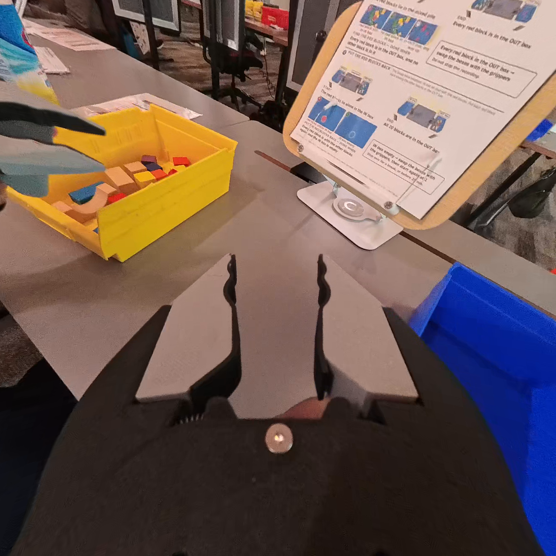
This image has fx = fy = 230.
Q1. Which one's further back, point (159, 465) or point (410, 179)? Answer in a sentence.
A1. That would be point (410, 179).

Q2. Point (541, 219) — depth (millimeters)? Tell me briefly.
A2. Roughly 2524 millimetres.

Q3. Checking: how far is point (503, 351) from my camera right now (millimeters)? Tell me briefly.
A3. Roughly 339 millimetres from the viewpoint.

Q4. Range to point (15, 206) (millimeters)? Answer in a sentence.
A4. It's about 380 millimetres away.

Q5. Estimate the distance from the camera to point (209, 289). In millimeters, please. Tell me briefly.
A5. Close to 101 millimetres.

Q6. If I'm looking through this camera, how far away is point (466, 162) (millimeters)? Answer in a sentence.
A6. The camera is 321 millimetres from point (466, 162).

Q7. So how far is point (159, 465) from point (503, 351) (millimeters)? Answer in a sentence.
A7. That's roughly 462 millimetres.

